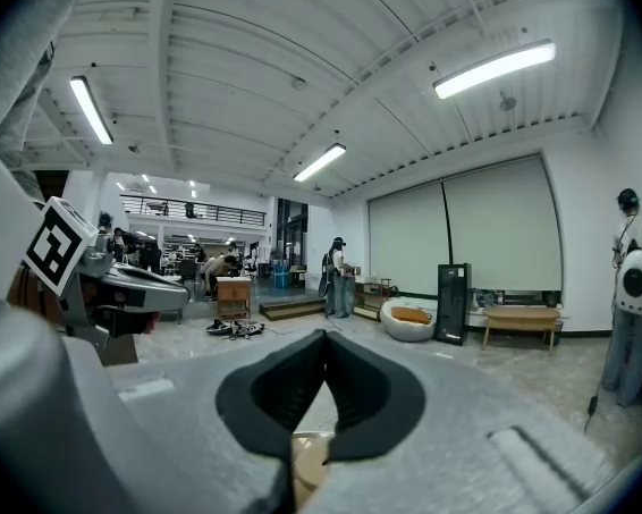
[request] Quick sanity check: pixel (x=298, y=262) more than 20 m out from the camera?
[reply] no
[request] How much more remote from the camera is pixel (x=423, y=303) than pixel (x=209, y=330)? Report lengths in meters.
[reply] approximately 0.68 m
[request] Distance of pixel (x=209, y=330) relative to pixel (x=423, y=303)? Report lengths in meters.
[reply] approximately 3.73 m
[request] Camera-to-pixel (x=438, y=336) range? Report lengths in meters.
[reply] approximately 2.06 m
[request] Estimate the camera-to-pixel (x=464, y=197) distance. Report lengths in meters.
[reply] approximately 2.37 m
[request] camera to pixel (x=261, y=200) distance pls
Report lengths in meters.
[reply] approximately 9.17 m
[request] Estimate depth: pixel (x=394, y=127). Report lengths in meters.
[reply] approximately 1.96 m
